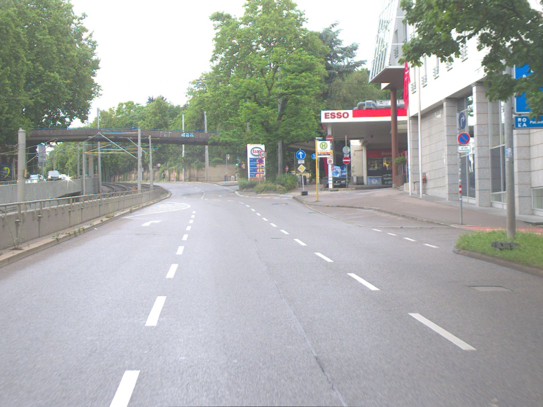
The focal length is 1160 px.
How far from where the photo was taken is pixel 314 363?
9.70 m

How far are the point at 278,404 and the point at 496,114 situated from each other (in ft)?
143

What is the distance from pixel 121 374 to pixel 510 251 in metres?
14.2

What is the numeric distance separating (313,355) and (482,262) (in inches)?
464

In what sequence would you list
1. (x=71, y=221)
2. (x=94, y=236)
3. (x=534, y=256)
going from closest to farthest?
(x=534, y=256), (x=94, y=236), (x=71, y=221)

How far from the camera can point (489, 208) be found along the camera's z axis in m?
45.1

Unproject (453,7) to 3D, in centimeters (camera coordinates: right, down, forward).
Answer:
(312, -333, 1995)

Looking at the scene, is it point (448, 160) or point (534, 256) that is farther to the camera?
point (448, 160)

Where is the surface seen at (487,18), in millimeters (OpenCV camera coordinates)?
(3643, -3098, 19658)

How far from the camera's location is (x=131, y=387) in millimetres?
8448

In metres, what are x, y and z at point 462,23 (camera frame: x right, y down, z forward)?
(3.34, -3.14, 20.44)

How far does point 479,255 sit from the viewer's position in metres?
23.5

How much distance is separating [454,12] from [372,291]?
6625mm

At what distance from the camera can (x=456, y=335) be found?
11.4 m

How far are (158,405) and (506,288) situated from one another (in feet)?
30.7

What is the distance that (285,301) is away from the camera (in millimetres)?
14641

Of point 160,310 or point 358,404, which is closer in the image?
point 358,404

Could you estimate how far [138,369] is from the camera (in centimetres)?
919

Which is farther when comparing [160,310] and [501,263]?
[501,263]

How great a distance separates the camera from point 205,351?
10182 millimetres

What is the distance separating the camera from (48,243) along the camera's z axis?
2492cm

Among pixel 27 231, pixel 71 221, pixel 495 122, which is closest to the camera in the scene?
pixel 27 231

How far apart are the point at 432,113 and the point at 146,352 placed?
56.7 m
